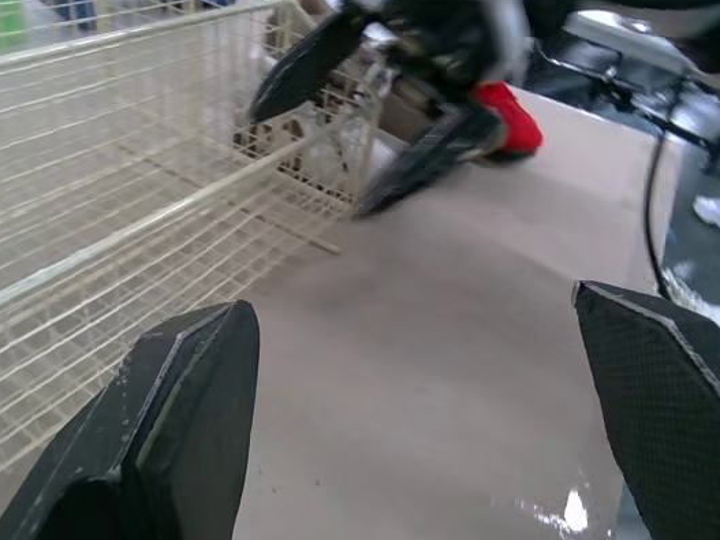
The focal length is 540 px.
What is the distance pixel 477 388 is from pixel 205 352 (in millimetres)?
230

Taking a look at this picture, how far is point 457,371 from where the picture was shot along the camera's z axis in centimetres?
28.9

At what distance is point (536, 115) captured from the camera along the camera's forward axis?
591 mm

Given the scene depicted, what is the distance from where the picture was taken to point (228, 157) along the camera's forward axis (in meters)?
0.412

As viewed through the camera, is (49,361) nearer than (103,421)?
No

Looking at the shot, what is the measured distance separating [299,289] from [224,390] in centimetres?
24.3

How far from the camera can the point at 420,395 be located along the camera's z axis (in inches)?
10.74

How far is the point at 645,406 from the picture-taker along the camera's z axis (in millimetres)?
77

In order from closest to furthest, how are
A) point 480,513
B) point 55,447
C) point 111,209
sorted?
point 55,447 → point 480,513 → point 111,209

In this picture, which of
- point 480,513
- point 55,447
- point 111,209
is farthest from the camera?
point 111,209

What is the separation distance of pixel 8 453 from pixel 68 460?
0.193 m

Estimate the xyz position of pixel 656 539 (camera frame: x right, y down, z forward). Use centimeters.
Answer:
(4.1, 3.7, 7.4)

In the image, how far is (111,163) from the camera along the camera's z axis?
1.242 ft

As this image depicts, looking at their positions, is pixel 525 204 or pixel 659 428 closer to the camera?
pixel 659 428

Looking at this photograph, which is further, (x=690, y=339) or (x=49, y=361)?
(x=49, y=361)

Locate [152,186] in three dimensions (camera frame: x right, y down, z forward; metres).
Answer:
(-0.141, -0.057, 0.367)

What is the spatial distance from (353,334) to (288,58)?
6.03 inches

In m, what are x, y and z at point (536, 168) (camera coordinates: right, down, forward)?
(0.162, -0.093, 0.495)

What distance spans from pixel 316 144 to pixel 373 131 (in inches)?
1.62

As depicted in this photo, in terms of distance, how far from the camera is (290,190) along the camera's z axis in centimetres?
38.6

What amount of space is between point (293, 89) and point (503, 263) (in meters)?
0.180

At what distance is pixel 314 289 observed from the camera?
0.319 m

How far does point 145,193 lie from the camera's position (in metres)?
0.359
